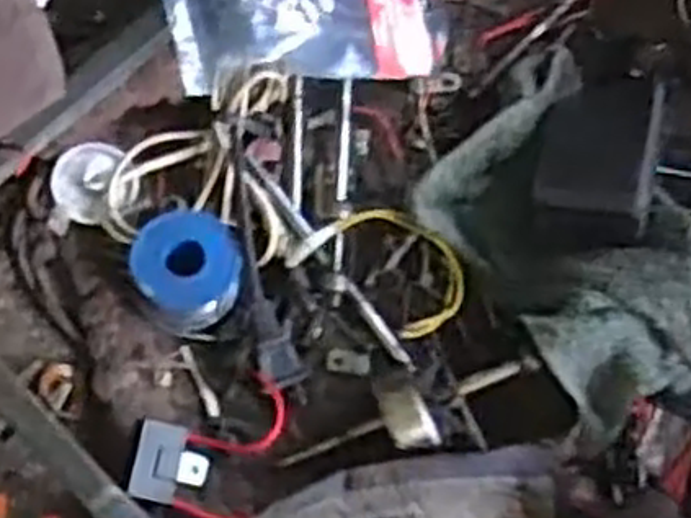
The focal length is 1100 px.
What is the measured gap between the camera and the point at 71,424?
21.30 inches

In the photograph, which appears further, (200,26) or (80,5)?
(80,5)

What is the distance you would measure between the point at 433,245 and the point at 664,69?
0.17 m

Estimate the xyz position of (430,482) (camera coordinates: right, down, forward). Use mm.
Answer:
(38, 103, 519)

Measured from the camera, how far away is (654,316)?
0.52 metres

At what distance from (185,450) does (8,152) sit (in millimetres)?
170

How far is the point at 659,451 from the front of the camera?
1.891 feet

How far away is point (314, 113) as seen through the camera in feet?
2.01

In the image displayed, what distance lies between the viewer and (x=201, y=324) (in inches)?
22.14

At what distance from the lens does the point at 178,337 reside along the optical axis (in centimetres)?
56.2

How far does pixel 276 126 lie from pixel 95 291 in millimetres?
133

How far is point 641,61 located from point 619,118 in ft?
0.11

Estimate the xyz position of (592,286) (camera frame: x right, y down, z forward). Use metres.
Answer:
(0.115, 0.013, 0.531)

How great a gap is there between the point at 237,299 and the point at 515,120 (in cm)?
16.9

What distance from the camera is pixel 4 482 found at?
53.4 cm

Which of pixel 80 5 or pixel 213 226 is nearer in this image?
pixel 213 226

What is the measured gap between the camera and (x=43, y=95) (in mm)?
529

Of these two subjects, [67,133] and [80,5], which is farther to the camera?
[80,5]

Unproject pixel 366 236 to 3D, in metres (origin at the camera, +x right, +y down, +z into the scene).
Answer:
(0.011, -0.012, 0.591)

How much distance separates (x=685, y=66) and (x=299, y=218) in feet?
0.80

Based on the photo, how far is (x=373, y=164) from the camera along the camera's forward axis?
1.986 feet
